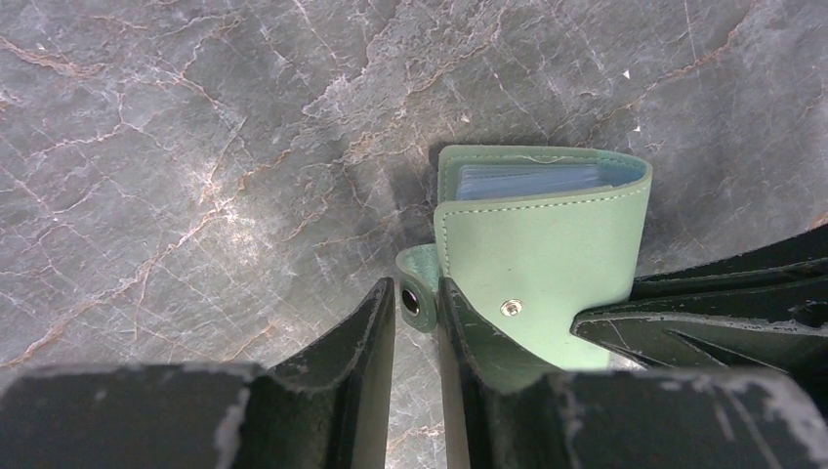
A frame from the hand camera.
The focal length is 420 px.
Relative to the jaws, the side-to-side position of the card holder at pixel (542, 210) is 43mm right.
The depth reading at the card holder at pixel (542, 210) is 142mm.
